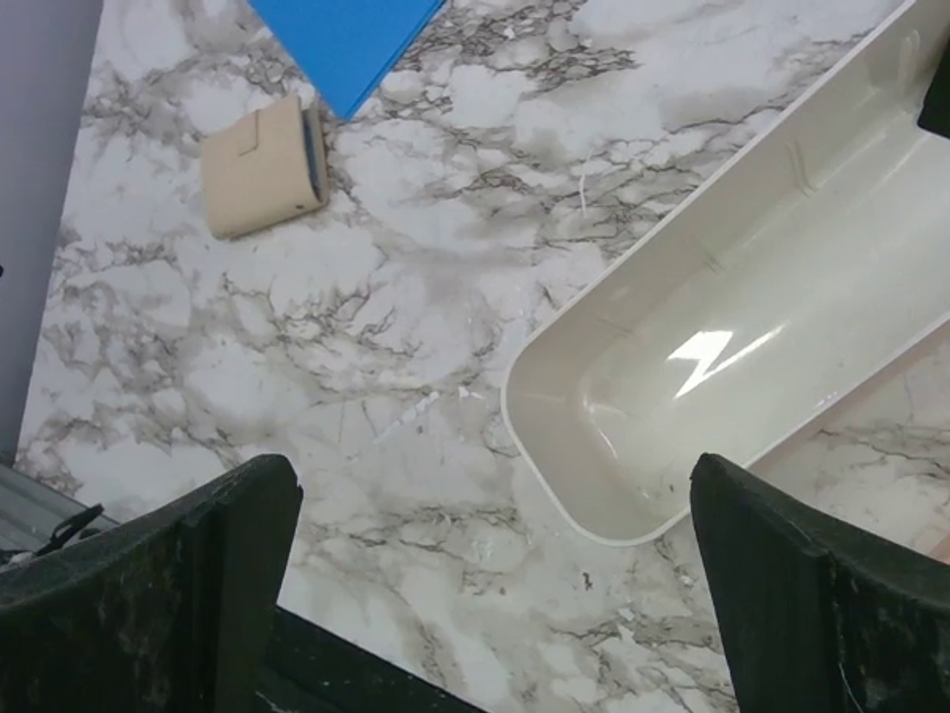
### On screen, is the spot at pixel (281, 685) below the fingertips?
Yes.

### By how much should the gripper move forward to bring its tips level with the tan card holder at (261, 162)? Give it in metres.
0.350 metres.

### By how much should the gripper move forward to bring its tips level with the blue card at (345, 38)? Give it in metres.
0.413 metres.

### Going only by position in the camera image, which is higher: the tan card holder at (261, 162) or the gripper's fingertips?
The tan card holder at (261, 162).

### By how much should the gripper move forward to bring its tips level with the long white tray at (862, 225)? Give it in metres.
0.179 metres.

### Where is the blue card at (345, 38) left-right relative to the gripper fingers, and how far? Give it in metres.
Left: 0.113 metres.

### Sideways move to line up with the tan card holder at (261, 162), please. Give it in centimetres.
Left: 17.3 centimetres.

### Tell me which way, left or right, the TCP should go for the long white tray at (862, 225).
Right.

